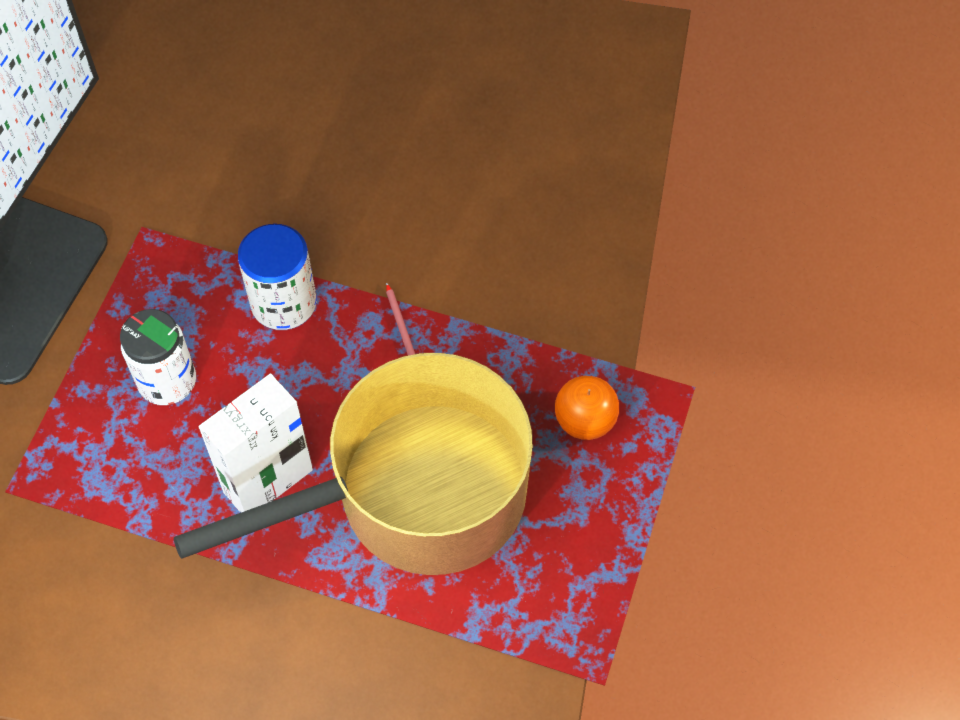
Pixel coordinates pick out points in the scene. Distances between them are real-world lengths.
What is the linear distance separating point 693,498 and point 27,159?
114.6cm

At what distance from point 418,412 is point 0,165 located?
0.516 metres

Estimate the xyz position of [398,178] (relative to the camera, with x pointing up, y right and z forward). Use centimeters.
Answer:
(21.3, -9.6, 184.5)

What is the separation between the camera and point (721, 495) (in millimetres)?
2399

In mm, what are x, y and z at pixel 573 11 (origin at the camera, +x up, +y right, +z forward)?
(434, 116, 1961)

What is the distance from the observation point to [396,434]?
1683 millimetres

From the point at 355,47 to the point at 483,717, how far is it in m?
0.847

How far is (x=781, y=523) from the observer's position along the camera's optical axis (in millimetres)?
2378

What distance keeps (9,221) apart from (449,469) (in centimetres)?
59.5

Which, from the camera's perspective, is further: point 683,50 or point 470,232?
point 683,50

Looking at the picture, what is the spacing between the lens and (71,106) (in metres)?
1.777

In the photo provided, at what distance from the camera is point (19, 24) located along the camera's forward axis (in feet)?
5.296

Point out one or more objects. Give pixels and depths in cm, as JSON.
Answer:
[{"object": "box", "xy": [257, 445], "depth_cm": 153.2}, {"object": "pen", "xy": [400, 321], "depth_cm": 174.3}]

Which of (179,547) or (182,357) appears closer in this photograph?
(179,547)

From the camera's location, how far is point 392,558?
159.4 cm

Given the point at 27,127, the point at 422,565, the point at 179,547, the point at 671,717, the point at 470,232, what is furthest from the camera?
the point at 671,717

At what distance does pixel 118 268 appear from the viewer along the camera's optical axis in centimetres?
178.8

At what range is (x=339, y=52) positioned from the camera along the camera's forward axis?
6.340 ft
